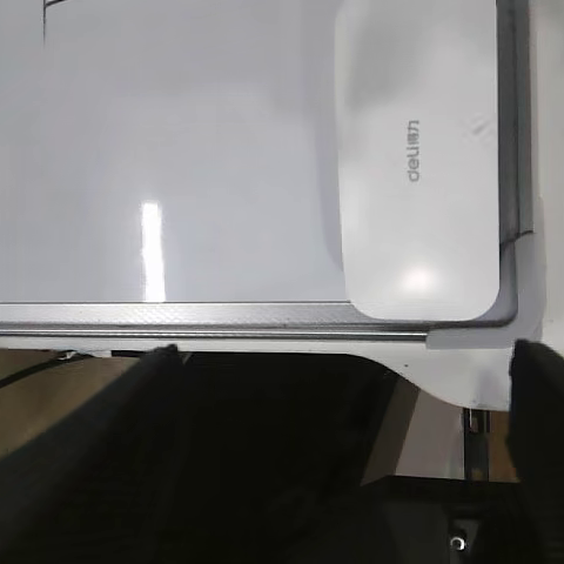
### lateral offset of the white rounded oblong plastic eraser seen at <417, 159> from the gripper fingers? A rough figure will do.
3 cm right to line up with the white rounded oblong plastic eraser seen at <417, 159>.

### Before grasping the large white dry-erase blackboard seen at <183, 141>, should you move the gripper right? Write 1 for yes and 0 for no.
0

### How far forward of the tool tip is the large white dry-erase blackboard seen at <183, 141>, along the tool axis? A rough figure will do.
Close to 18 cm.

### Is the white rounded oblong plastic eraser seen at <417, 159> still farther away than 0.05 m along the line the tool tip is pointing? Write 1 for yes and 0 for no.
1

